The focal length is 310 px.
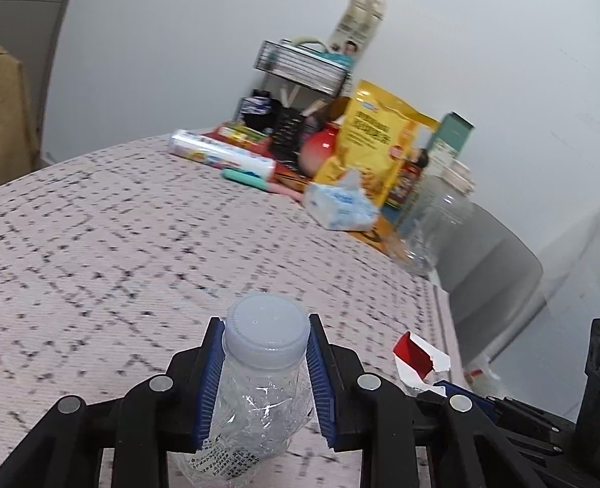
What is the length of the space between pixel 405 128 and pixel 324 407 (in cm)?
70.1

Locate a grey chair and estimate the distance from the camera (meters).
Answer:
[490, 267], 0.784 meters

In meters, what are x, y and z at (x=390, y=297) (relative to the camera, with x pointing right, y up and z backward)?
(0.143, -0.083, -0.470)

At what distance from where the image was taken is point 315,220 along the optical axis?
0.567 metres

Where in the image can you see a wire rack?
(304, 64)

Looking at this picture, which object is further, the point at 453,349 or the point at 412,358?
the point at 453,349

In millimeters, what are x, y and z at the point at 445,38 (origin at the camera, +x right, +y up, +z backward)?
(483, 640, -750)

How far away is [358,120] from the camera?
2.186ft

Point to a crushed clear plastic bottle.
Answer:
(257, 408)

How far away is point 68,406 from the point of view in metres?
0.054

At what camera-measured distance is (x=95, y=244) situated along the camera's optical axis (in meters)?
0.281

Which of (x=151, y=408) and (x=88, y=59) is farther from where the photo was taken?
(x=88, y=59)

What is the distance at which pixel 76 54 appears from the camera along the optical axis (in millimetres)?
1012

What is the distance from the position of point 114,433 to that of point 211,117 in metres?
1.135

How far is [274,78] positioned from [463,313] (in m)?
0.915

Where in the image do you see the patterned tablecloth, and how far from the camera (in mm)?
[60,236], 260 mm

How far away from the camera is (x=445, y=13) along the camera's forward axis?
71.0 centimetres

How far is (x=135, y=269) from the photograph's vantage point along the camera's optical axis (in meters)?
0.284

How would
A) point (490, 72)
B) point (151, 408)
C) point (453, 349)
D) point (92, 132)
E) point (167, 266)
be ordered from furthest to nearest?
point (92, 132) > point (490, 72) > point (453, 349) > point (167, 266) > point (151, 408)

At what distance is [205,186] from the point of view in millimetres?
495

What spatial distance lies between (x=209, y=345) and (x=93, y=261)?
0.797ft
